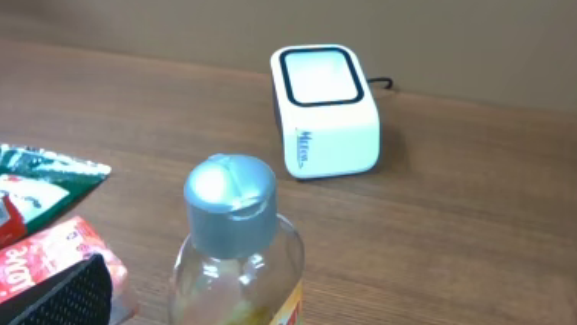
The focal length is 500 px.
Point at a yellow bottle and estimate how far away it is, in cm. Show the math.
Position in the image: (234, 298)
Edge pixels: (176, 266), (301, 270)
Size in pixels = √((301 − 176)² + (270 − 266)²) = 125 px
Physical size ≈ 4.7 cm
Distance from the camera = focal length × physical size / size in pixels = 500 × 4.7 / 125 = 18.8 cm
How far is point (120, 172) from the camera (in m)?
0.455
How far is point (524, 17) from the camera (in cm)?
56.9
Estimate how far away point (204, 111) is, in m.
0.574
